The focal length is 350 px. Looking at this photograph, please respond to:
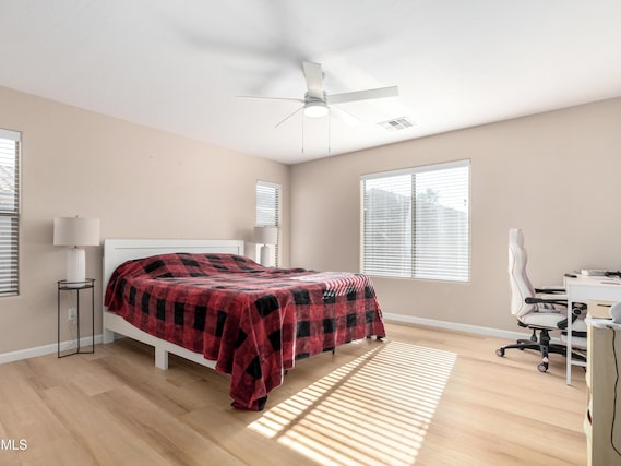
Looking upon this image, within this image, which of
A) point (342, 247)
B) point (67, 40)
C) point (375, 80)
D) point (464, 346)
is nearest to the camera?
point (67, 40)

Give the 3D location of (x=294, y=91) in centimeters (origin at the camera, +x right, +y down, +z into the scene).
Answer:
(-15, -128, 313)

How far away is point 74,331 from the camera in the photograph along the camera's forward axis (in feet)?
11.1

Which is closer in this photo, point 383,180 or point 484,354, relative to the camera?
point 484,354

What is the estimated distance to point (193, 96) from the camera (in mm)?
3233

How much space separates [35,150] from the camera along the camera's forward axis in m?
3.18

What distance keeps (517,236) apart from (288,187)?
368cm

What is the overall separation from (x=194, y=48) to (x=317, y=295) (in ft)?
6.74

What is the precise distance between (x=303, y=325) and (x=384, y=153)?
3051mm

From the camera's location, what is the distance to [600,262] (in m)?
3.41

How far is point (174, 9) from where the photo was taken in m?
2.02

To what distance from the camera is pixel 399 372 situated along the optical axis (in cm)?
287

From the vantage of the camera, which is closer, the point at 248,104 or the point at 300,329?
the point at 300,329

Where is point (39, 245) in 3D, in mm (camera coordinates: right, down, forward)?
(-2547, 112, 3189)

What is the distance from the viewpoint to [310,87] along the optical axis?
2.61 m

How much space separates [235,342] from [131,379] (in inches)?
40.3

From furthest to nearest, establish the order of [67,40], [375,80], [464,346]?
[464,346]
[375,80]
[67,40]

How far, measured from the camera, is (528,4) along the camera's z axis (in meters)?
2.04

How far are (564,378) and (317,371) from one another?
6.37ft

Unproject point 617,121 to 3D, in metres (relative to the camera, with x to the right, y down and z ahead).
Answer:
(2.84, -1.04, 3.35)

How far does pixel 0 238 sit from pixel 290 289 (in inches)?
105

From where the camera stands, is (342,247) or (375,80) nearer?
(375,80)

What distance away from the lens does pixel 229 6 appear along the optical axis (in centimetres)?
200
